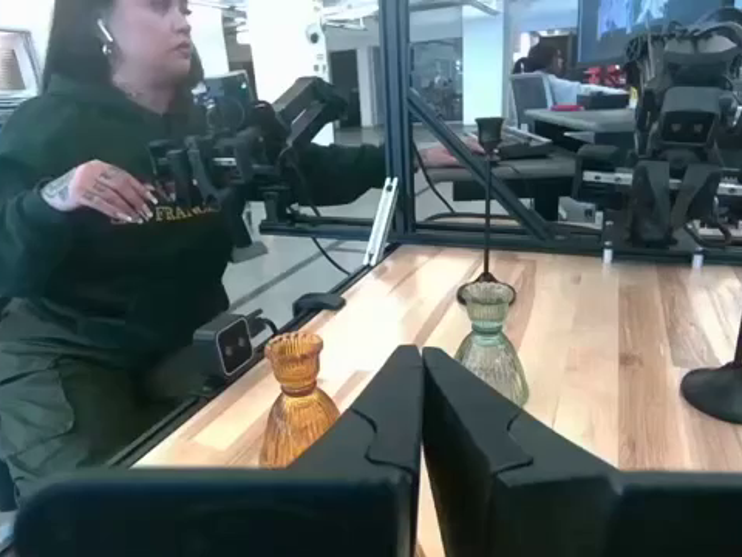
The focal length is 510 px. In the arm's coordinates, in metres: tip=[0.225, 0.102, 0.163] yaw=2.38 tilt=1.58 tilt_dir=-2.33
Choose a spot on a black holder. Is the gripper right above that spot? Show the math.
Black holder: pixel (724, 389)
Going straight down, the gripper lands: below the image
Gap right in the image ≈ 0.248 m
Gap up in the image ≈ 0.239 m
Image right, in the arm's axes = (cos(yaw), sin(yaw)) = (cos(2.38), sin(2.38)) = (-0.724, 0.690)
Image up, in the arm's axes = (-sin(yaw), cos(yaw)) = (-0.690, -0.724)
Move = gap right × image right + gap up × image up = 0.248 × (-0.724, 0.690) + 0.239 × (-0.690, -0.724) = (-0.344, -0.002) m
New position = tip + move = (0.225, 0.102) + (-0.344, -0.002) = (-0.119, 0.100) m
Length of the move = √((-0.344)² + (-0.002)²) = 0.344 m
Lined up (within 0.02 m)? 0.344 ≥ 0.02, so no
